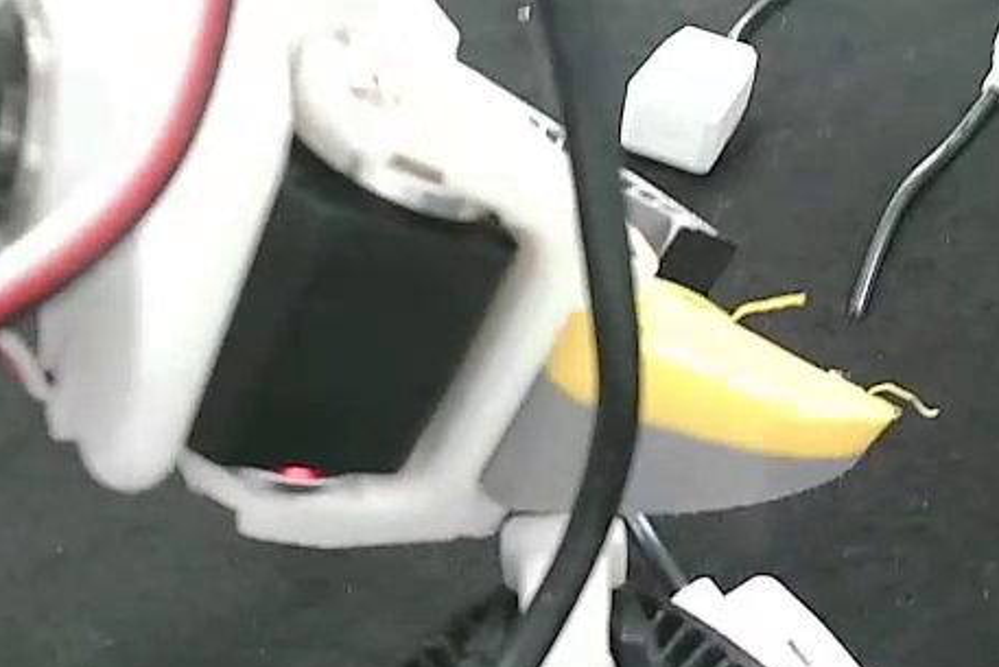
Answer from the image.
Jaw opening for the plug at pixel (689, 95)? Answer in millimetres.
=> About 35mm.
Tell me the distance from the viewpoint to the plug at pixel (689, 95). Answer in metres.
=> About 0.287m.
